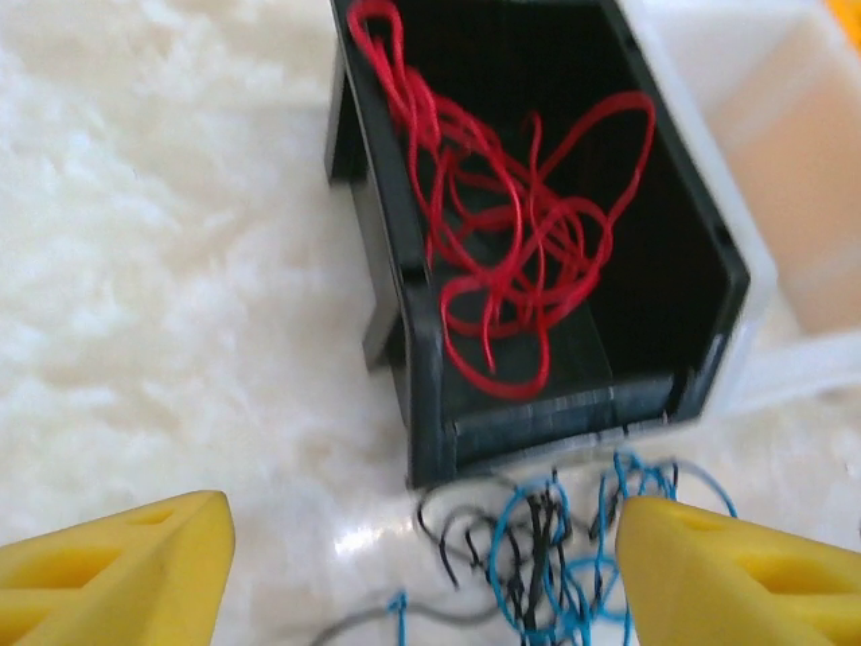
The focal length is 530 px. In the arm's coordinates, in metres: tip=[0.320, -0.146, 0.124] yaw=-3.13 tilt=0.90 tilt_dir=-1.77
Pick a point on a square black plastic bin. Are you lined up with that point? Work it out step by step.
Square black plastic bin: pixel (638, 353)
Going straight down, the gripper lands at: (346, 541)
Error right in the picture ≈ 0.114 m
Error up in the picture ≈ 0.073 m
Picture right, in the arm's axes = (cos(yaw), sin(yaw)) = (cos(-3.13), sin(-3.13)) = (-1.000, -0.012)
Picture up, in the arm's axes = (-sin(yaw), cos(yaw)) = (0.012, -1.000)
Move = error right * picture right + error up * picture up = 0.114 * (-1.000, -0.012) + 0.073 * (0.012, -1.000) = (-0.113, -0.074) m
Goal = tip + move = (0.320, -0.146) + (-0.113, -0.074) = (0.207, -0.220) m
Distance to move = sqrt((-0.113)^2 + (-0.074)^2) = 0.135 m
Lined up (within 0.02 m)? 0.135 >= 0.02, so no
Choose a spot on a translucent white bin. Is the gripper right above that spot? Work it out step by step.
Translucent white bin: pixel (758, 77)
Going straight down, the gripper lands at: (346, 541)
Error right in the picture ≈ 0.194 m
Error up in the picture ≈ 0.225 m
Picture right, in the arm's axes = (cos(yaw), sin(yaw)) = (cos(-3.13), sin(-3.13)) = (-1.000, -0.012)
Picture up, in the arm's axes = (-sin(yaw), cos(yaw)) = (0.012, -1.000)
Move = error right * picture right + error up * picture up = 0.194 * (-1.000, -0.012) + 0.225 * (0.012, -1.000) = (-0.191, -0.227) m
Goal = tip + move = (0.320, -0.146) + (-0.191, -0.227) = (0.129, -0.373) m
Distance to move = sqrt((-0.191)^2 + (-0.227)^2) = 0.297 m
Lined up (within 0.02 m)? 0.297 >= 0.02, so no
